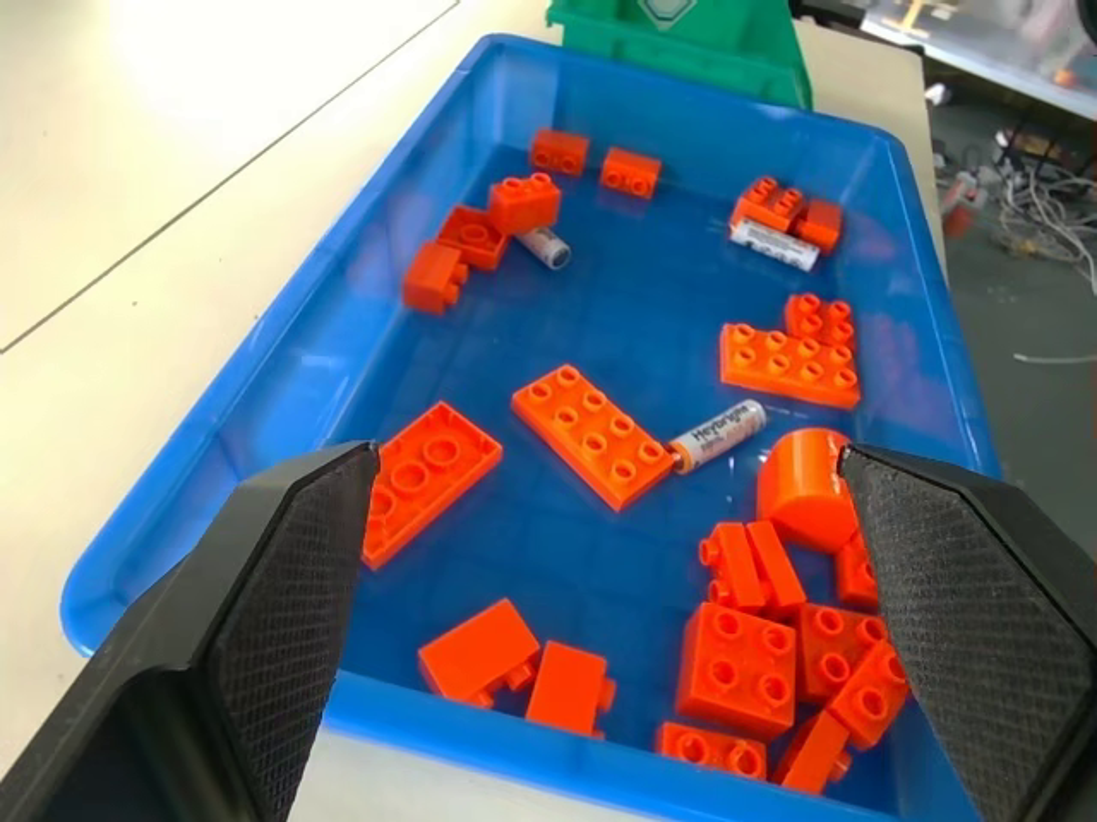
> If things can only be pushed leftward in the camera's view, which of the orange cylinder block near column 806, row 500 or the orange brick near column 607, row 449 should be pushed to widen the gap between them?
the orange brick
> One person says the orange cylinder block near column 806, row 500 is left of the orange brick near column 607, row 449 in the camera view; another says right. Which word did the mistaken person use: left or right?
left
